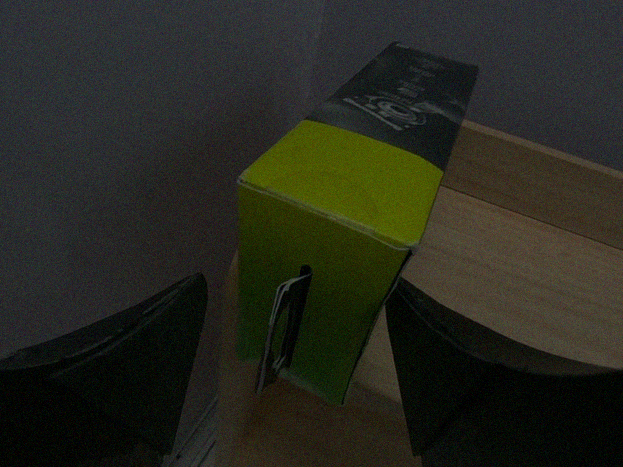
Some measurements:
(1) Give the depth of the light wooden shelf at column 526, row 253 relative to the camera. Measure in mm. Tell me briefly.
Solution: Maybe 265 mm.
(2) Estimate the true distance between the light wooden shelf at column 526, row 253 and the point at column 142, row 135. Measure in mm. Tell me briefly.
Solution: Somewhere around 256 mm.
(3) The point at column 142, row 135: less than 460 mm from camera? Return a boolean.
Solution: True
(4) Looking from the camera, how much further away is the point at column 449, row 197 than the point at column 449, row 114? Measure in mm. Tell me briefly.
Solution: Approximately 140 mm.
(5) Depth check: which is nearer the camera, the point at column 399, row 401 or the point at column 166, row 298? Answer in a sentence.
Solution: It's the point at column 166, row 298.
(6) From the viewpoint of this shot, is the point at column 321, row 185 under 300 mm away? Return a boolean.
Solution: True
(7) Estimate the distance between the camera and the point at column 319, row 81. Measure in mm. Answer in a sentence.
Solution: That's 350 mm.
